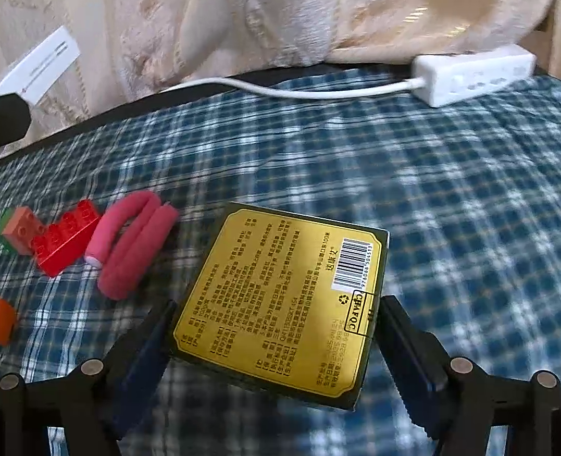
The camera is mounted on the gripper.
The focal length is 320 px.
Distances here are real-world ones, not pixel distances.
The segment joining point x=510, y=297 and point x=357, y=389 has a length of 12 cm.
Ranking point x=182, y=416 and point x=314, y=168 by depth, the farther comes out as point x=314, y=168.
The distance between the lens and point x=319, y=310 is 10 cm.
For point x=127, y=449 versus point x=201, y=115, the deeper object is point x=201, y=115.
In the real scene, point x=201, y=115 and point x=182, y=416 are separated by 27 cm, point to point.
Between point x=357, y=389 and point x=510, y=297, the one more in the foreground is point x=357, y=389.
